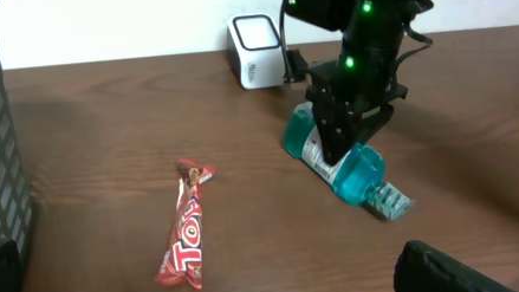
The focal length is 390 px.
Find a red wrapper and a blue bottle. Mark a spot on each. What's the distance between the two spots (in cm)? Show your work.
Red wrapper: pixel (183, 257), depth ≈ 38.1 cm
Blue bottle: pixel (354, 176), depth ≈ 44.6 cm
Difference across the image ≈ 20.7 cm
Depth difference = 44.6 − 38.1 = 6.5 cm
Straight-line distance = √(difference across the image² + depth difference²) = √(20.7² + 6.5²) = 21.7 cm
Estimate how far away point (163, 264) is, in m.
0.385
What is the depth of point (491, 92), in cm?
65.9
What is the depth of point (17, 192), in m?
0.362
